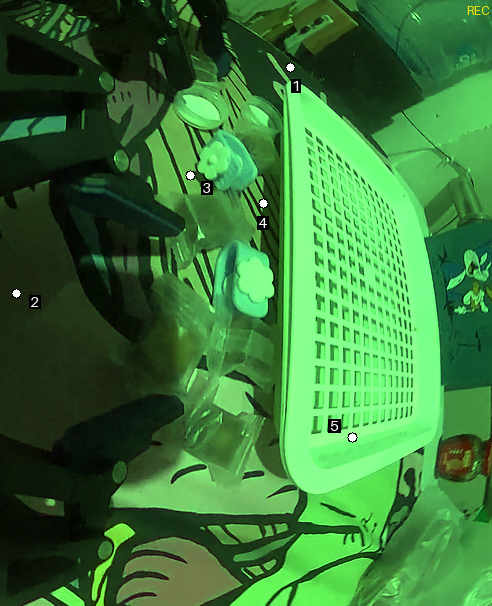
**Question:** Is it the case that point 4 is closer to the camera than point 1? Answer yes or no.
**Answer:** Yes.

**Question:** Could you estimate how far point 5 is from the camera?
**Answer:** The camera is 0.188 meters from point 5.

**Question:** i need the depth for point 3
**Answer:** It's 0.160 meters away.

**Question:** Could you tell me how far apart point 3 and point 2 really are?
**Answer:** The distance is about 0.115 meters.

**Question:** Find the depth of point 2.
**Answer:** It's about 0.091 meters away.

